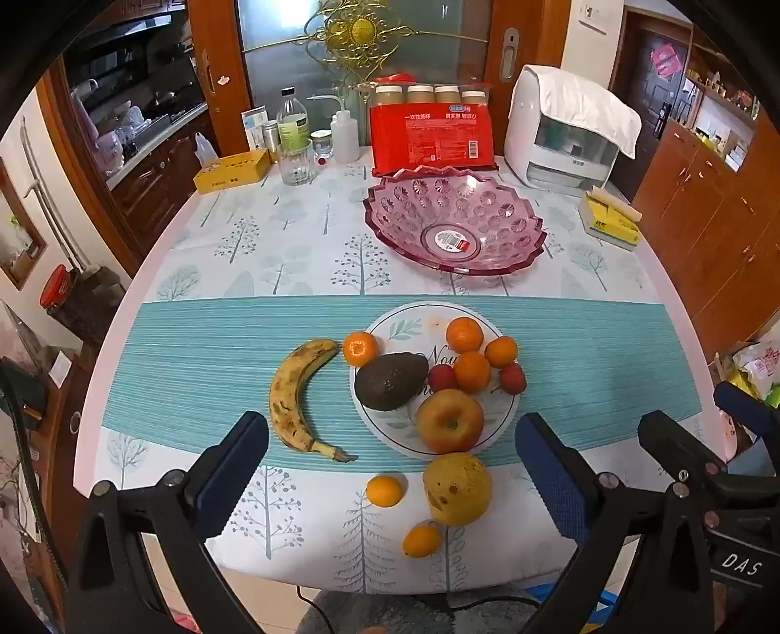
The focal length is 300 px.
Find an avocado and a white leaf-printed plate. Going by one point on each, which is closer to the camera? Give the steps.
Avocado: at (388, 382), depth ≈ 29.0 cm
White leaf-printed plate: at (415, 326), depth ≈ 38.1 cm
Depths: 29.0 < 38.1
Answer: avocado
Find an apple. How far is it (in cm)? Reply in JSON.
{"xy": [451, 421], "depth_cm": 26.7}
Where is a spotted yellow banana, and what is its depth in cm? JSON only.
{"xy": [288, 421], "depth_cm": 28.6}
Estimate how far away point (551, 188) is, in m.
0.583
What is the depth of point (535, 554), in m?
0.227
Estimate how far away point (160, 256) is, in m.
0.469
